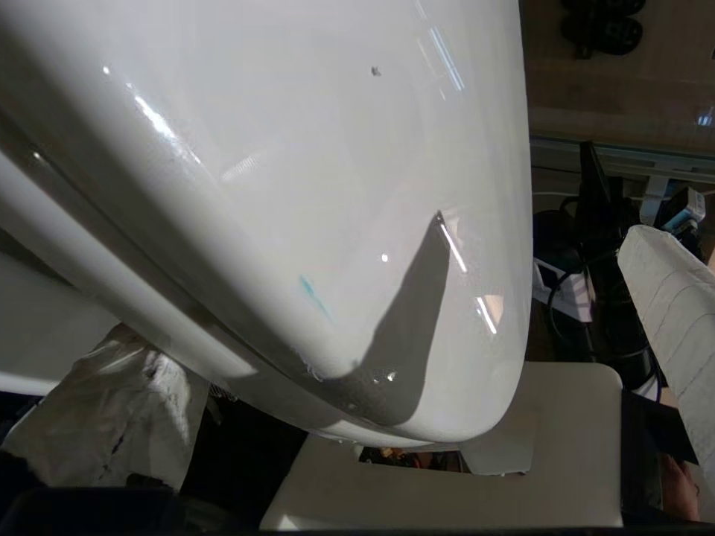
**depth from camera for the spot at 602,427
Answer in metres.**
About 0.313m.

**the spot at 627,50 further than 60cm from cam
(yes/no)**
Yes.

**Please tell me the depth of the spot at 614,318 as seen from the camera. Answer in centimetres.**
About 59.7cm.

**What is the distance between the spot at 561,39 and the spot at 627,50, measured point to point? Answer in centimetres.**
About 20.3cm.

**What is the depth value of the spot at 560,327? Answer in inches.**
About 24.0in.

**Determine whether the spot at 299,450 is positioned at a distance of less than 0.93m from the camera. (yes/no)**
Yes.

